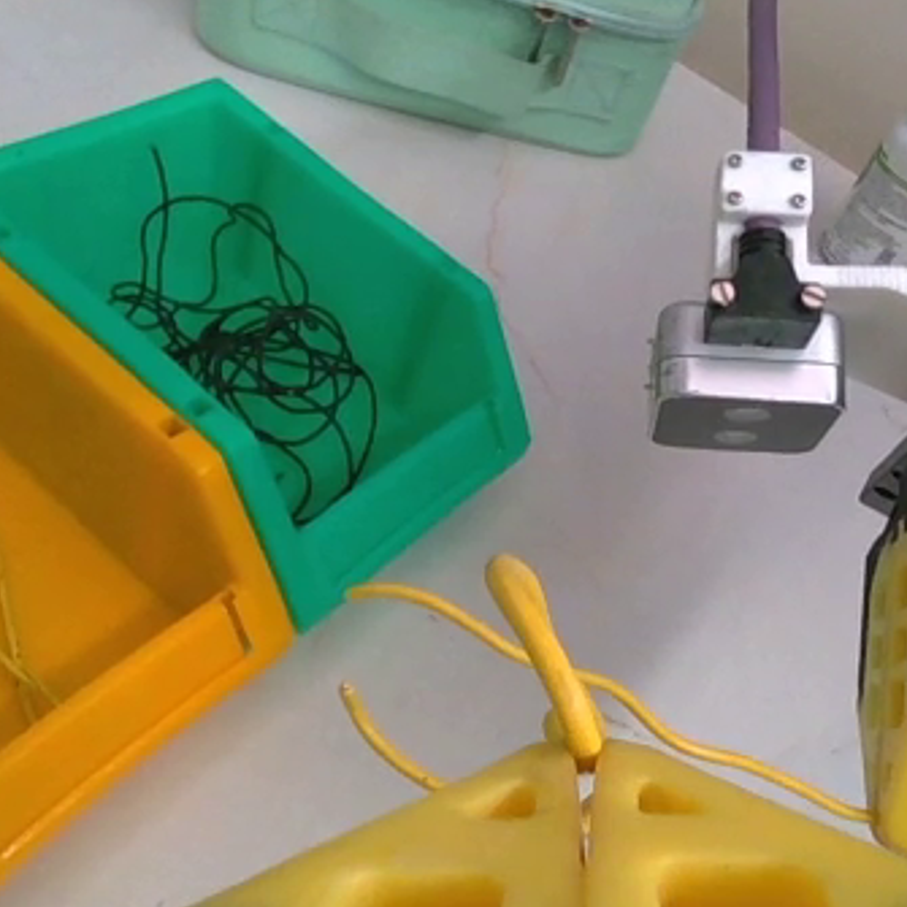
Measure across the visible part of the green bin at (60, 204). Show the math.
True size ≈ 18.3 cm
Edges: (103, 116), (442, 514)
Apparent size = √((442 - 103)² + (514 - 116)²) = 523 px
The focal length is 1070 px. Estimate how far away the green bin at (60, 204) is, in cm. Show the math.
Depth = focal length · true size / apparent size = 1070 · 18.3 / 523 = 37.4 cm
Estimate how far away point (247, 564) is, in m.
0.307
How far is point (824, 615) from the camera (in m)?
0.436
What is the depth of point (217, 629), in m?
0.304
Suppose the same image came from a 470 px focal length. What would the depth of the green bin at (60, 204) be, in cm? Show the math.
Depth = focal length · true size / apparent size = 470 · 18.3 / 523 = 16.4 cm
